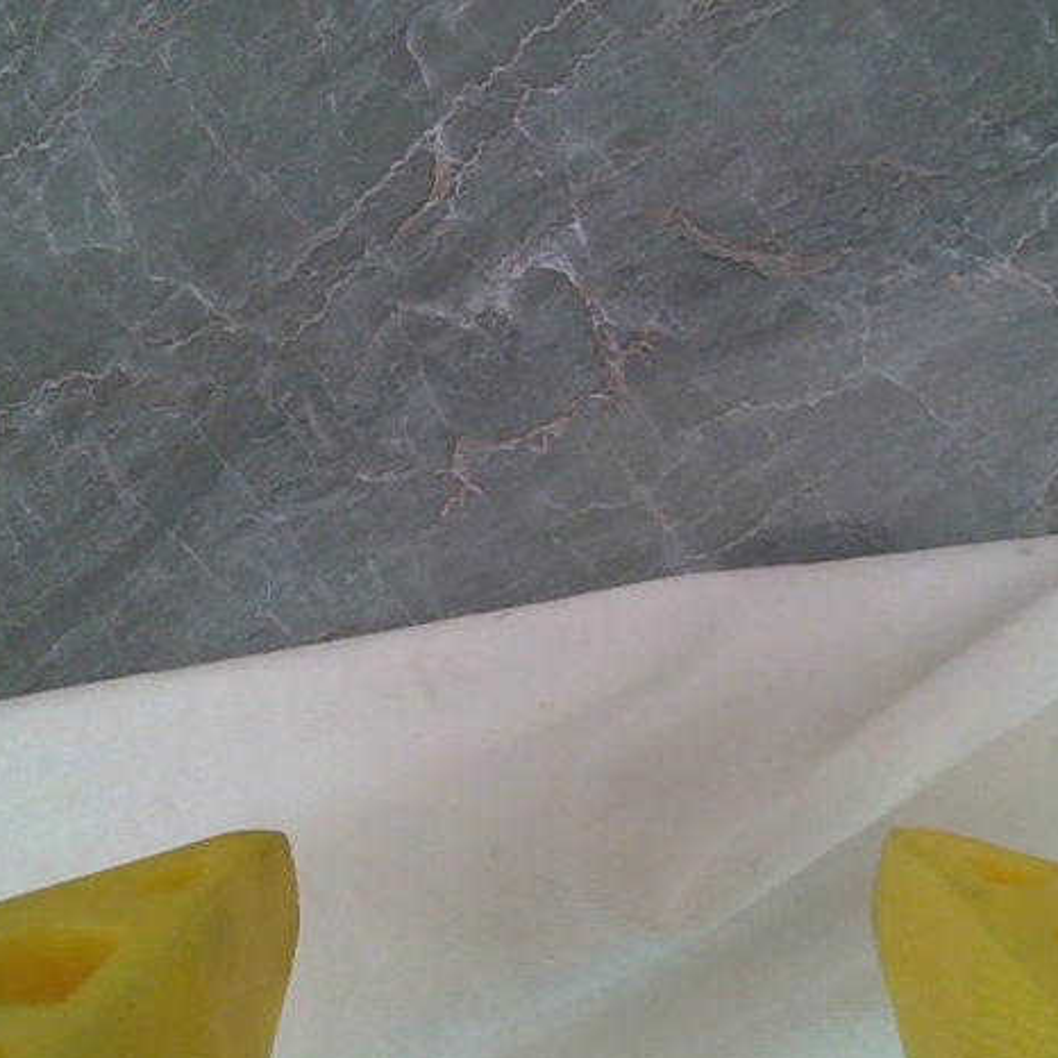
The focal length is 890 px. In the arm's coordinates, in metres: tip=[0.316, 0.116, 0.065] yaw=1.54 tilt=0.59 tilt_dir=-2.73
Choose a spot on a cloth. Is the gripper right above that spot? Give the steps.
Cloth: at (584, 823)
Spot straight below the gripper: (669, 781)
Error right in the picture ≈ -0.014 m
Error up in the picture ≈ -0.007 m
Picture right, in the arm's axes = (cos(yaw), sin(yaw)) = (cos(1.54), sin(1.54)) = (0.031, 1.000)
Picture up, in the arm's axes = (-sin(yaw), cos(yaw)) = (-1.000, 0.031)
Move = error right * picture right + error up * picture up = -0.014 * (0.031, 1.000) + (-0.007) * (-1.000, 0.031) = (0.007, -0.014) m
New position = tip + move = (0.316, 0.116) + (0.007, -0.014) = (0.323, 0.102) m
Length of the move = sqrt(0.007^2 + (-0.014)^2) = 0.016 m
Lined up (within 0.02 m)? 0.016 < 0.02, so yes
